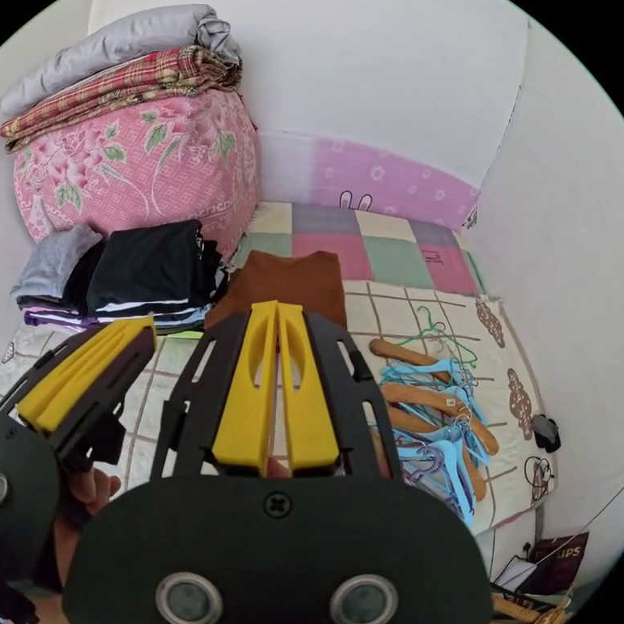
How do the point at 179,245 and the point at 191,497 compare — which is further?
the point at 179,245

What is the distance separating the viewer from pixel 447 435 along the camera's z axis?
447 millimetres

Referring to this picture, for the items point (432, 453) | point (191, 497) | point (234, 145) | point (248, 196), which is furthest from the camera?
point (248, 196)

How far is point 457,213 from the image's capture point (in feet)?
3.571

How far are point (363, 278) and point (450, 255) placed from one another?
579mm

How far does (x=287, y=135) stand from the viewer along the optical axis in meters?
0.815

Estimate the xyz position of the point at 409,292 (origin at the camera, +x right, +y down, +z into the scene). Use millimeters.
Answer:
(370, -77, 818)

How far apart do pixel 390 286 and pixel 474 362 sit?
1.335 feet

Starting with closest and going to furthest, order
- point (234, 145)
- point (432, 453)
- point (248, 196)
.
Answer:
point (432, 453), point (234, 145), point (248, 196)

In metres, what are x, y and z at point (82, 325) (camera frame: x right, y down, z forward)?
(-0.636, 0.020, 0.414)

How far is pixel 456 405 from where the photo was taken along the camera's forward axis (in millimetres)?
498

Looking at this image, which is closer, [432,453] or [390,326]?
[432,453]

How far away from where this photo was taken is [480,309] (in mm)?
851

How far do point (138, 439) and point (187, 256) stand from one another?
16.46 inches

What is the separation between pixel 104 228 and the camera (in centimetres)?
47.2

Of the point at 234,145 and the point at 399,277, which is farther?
the point at 399,277

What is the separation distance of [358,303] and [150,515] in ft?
2.416

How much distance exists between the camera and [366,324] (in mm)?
684

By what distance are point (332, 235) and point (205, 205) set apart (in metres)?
0.559

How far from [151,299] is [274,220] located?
2.362ft

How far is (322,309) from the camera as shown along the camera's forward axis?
0.482 m

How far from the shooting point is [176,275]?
379 millimetres

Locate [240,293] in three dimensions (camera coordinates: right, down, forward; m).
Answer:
(-0.162, -0.045, 0.498)
